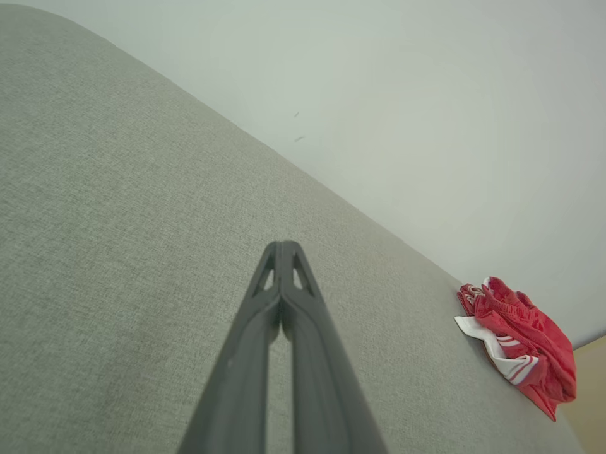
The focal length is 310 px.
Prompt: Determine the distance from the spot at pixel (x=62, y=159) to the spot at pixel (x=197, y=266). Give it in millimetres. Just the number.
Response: 124

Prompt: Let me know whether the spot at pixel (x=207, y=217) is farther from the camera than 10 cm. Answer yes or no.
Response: Yes.

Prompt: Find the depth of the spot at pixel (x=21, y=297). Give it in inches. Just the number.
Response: 5.4

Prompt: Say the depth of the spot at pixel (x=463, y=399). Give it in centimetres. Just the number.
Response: 33.6

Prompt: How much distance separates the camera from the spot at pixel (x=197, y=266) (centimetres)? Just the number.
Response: 22.2

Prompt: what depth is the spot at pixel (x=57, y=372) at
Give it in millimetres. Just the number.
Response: 130

